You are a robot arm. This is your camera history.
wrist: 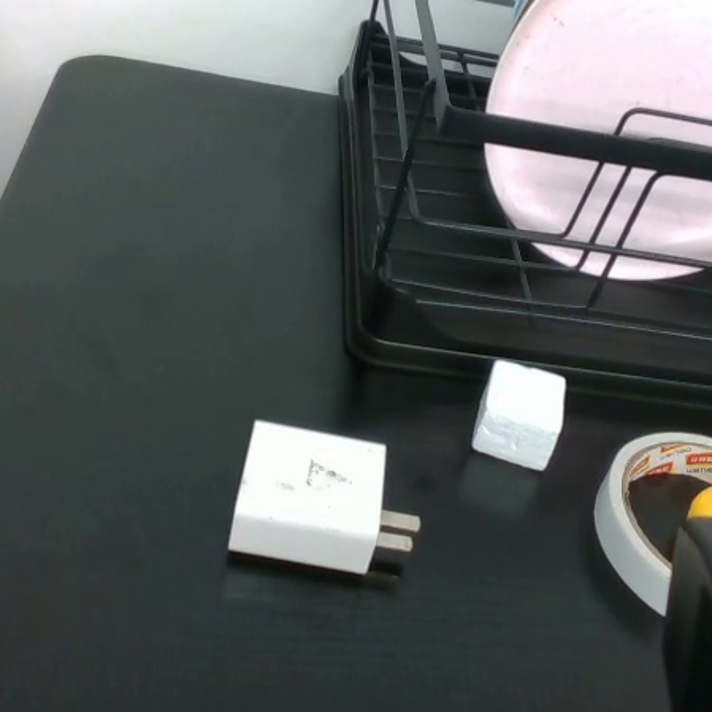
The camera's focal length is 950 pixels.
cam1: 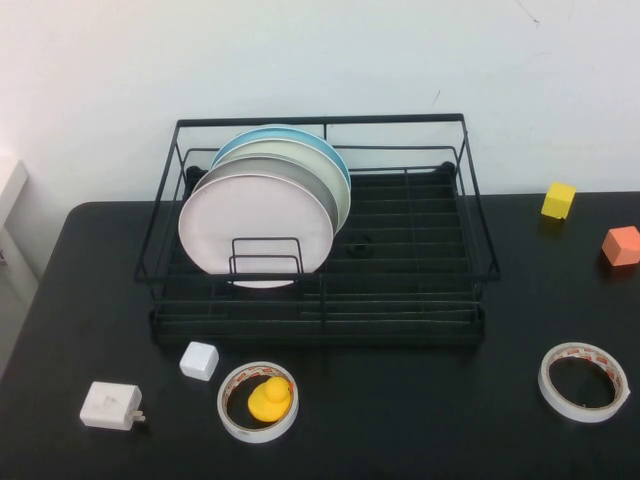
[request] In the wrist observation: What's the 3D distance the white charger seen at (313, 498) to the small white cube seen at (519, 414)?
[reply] 4.2 inches
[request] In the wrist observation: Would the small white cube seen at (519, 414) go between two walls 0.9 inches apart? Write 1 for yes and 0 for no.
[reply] 0
